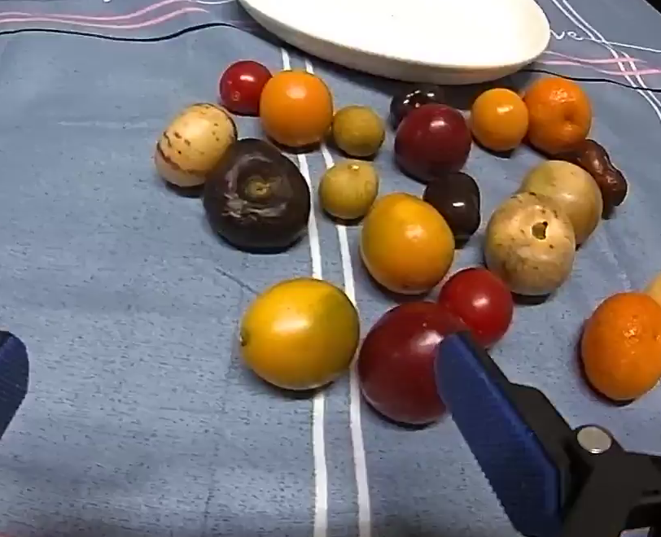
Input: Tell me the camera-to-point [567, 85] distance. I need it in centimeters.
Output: 26.3 cm.
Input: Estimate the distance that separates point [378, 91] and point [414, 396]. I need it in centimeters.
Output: 19.3 cm.
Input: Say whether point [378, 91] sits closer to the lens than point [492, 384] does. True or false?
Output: False.
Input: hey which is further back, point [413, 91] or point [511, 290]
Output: Point [413, 91].
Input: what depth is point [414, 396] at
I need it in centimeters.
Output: 15.9 cm.
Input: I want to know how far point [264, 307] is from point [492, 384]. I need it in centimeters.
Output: 8.6 cm.
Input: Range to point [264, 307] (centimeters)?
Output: 16.1 cm.
